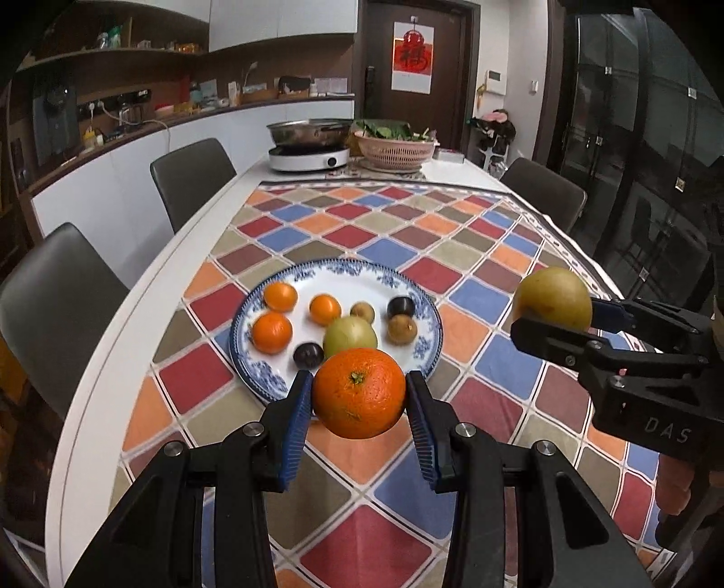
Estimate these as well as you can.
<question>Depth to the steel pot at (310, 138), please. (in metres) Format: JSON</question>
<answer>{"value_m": 0.65}</answer>
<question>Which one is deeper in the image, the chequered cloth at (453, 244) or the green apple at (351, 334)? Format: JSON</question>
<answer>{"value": "chequered cloth"}</answer>
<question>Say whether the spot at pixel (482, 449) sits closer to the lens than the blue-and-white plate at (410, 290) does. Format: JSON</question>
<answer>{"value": true}</answer>
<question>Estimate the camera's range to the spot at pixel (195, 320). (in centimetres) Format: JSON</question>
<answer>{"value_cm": 29}</answer>
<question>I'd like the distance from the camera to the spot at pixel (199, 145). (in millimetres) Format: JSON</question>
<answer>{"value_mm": 723}</answer>
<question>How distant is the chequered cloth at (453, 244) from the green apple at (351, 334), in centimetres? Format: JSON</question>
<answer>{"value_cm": 29}</answer>
